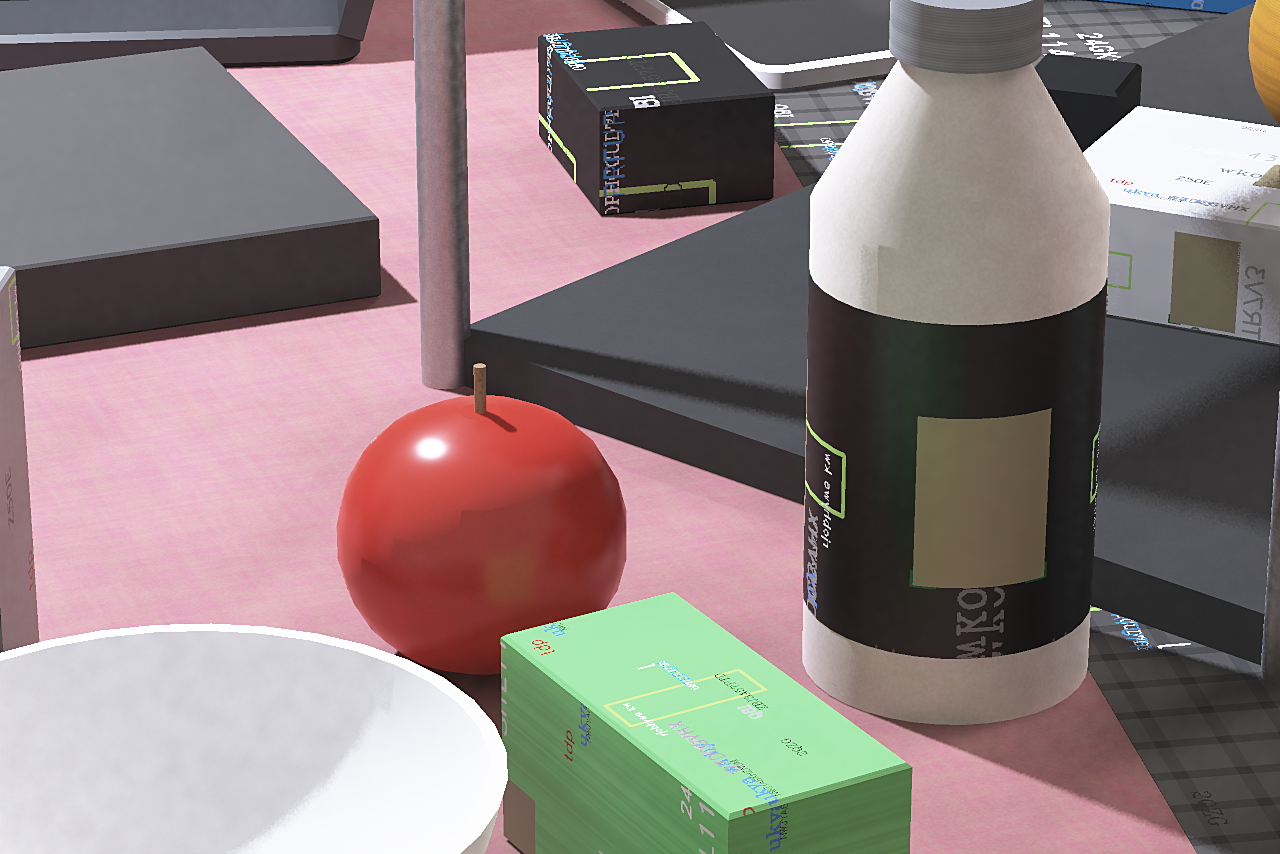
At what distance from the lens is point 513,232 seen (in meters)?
1.081

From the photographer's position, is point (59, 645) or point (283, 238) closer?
point (59, 645)

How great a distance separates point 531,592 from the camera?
0.813 m

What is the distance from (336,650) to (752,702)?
0.274ft

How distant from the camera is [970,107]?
783 mm

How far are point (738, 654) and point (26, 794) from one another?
136 mm

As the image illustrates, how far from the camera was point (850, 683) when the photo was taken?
0.826 meters

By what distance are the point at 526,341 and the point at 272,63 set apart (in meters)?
0.261

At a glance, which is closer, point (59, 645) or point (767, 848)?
point (767, 848)

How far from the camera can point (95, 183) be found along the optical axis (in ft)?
3.448

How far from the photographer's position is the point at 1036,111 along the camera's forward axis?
78.9 centimetres

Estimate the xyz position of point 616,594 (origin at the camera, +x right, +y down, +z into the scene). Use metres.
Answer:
(-0.005, 0.036, 0.877)

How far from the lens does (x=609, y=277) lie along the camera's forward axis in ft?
3.338

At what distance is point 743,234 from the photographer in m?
1.046

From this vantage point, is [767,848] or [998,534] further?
[998,534]

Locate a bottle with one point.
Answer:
(954, 382)

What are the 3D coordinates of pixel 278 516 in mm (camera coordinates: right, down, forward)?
(-82, 20, 914)

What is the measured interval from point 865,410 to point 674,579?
9.8cm
